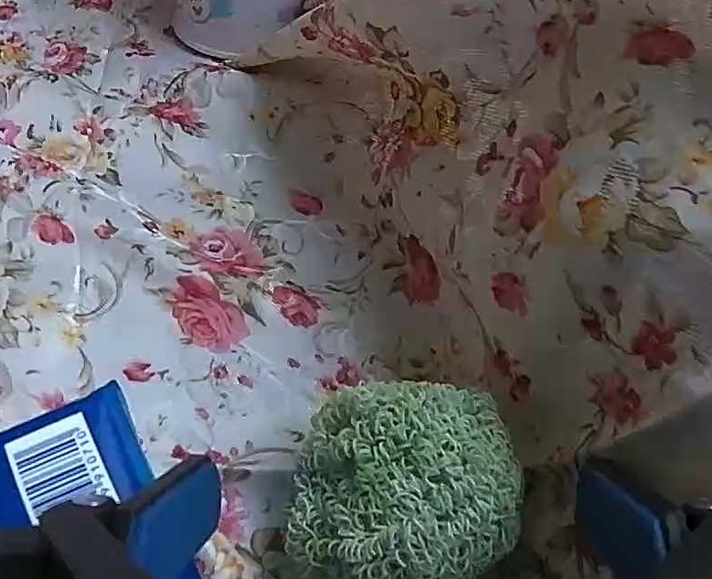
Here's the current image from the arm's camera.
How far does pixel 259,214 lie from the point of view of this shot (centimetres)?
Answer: 26.5
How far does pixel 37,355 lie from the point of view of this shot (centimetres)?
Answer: 21.9
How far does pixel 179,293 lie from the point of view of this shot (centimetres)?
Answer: 23.9
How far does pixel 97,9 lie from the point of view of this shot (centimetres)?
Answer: 33.2
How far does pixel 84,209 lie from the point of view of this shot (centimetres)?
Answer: 25.4
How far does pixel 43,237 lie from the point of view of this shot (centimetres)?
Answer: 24.5
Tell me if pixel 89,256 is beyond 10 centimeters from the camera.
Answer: Yes
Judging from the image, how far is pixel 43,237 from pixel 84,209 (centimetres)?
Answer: 2.0
